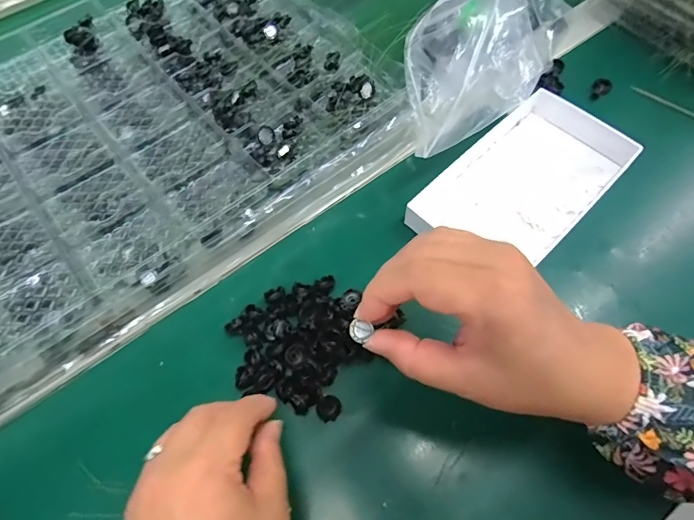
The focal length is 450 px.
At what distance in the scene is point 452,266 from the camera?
201 millimetres

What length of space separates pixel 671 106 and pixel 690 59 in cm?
5.2

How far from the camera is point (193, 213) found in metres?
0.338

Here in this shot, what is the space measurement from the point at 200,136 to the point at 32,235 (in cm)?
14.6

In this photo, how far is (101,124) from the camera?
15.19 inches

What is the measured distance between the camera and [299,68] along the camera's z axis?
39.3cm

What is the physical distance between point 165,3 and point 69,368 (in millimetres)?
359

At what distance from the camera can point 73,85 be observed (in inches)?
16.59

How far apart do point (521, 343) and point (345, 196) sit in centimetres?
22.6

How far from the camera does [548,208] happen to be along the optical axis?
14.41 inches

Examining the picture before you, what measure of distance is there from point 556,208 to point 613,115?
0.130 m

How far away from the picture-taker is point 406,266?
0.683 ft

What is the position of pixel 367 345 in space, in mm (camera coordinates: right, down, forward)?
(10, 42, 222)

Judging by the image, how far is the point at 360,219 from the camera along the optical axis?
369mm

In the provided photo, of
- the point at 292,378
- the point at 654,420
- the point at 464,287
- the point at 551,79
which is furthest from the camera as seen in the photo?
the point at 551,79

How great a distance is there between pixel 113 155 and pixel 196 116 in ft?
0.244

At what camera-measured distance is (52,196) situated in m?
0.349

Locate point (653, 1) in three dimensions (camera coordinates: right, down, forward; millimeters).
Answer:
(292, -246, 431)

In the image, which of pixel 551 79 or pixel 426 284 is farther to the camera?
pixel 551 79

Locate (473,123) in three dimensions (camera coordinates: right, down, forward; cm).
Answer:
(9.9, -10.7, 35.6)

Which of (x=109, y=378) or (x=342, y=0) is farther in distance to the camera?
(x=342, y=0)

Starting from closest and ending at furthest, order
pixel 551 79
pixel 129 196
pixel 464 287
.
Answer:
pixel 464 287
pixel 129 196
pixel 551 79

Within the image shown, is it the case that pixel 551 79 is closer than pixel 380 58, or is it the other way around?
pixel 380 58
